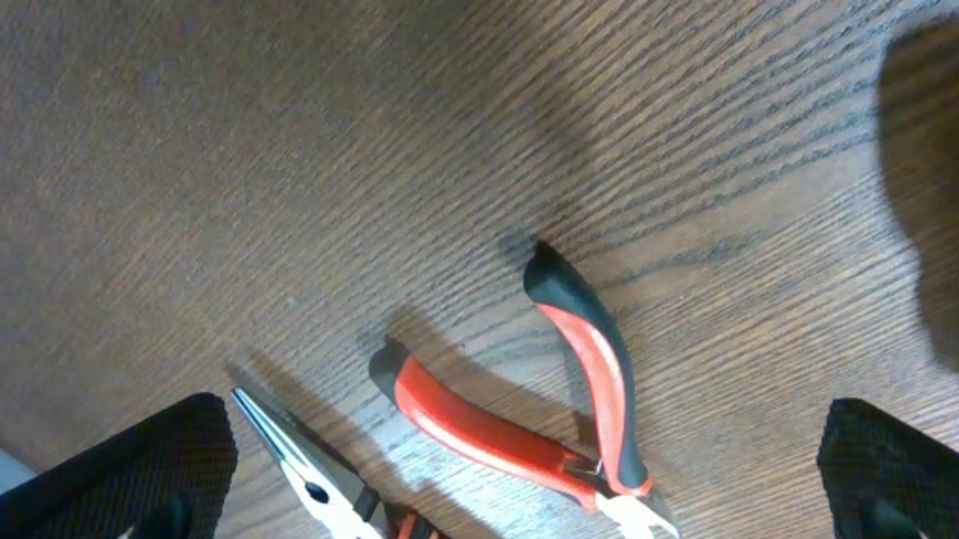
The along-axis distance from the fingertips to the pliers located at (609, 485) works out to 57 mm.
Pointing the fingers straight at the pliers located at (609, 485) calls for a shift of 24 mm to the right and 79 mm down.
